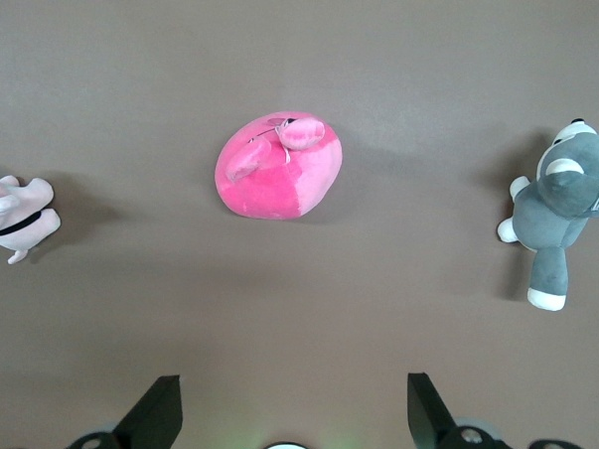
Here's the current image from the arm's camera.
Is the toy at (x=279, y=164) higher or lower than the gripper's aim point in the wrist camera, and by what distance? Answer: Up 11.6 cm
How far in front of the tool tip does the toy at (x=279, y=164) sit along the approach axis, ignoring sideways offset? Answer: Approx. 32.8 cm
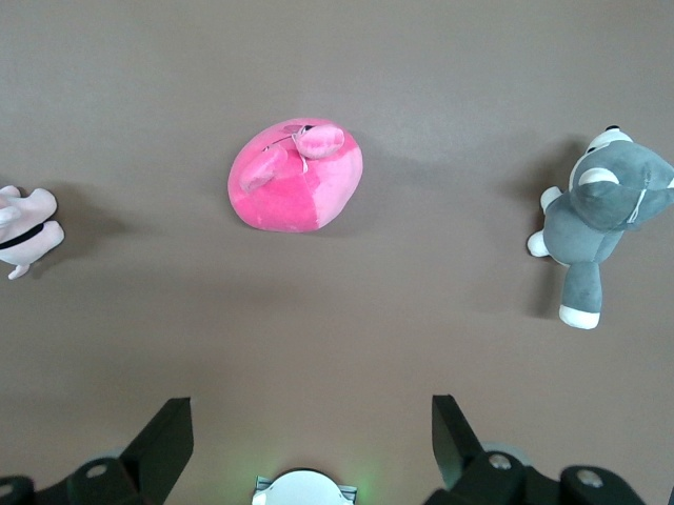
Is the toy at (x=296, y=174) higher or lower than the gripper's aim point in the wrist camera, and by what distance? Answer: Up 11.6 cm
How far in front of the tool tip does the toy at (x=296, y=174) sit along the approach axis, ignoring sideways offset? Answer: Approx. 32.6 cm
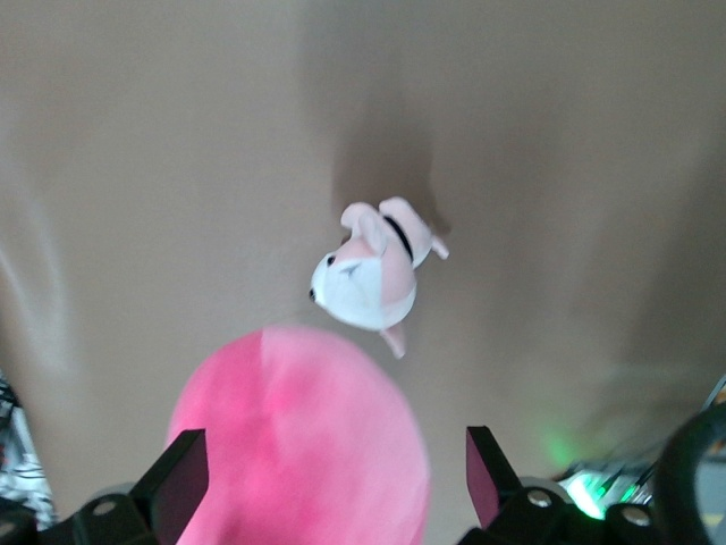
Is the hot-pink toy at (x=315, y=451) higher or lower than the gripper's aim point in the wrist camera, and by what distance? Answer: Down 2.1 cm
How far in front of the tool tip does the hot-pink toy at (x=315, y=451) sit along the approach axis, ignoring sideways offset? Answer: Approx. 2.6 cm
